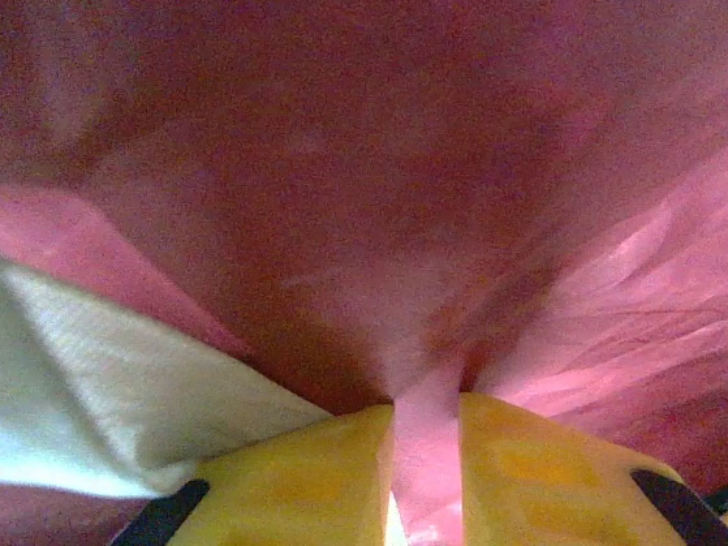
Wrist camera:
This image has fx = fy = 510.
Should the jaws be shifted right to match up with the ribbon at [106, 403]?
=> no
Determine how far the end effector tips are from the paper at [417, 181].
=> 54 millimetres from the fingertips.
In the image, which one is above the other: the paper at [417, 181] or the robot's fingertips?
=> In the image, the paper at [417, 181] is above the robot's fingertips.
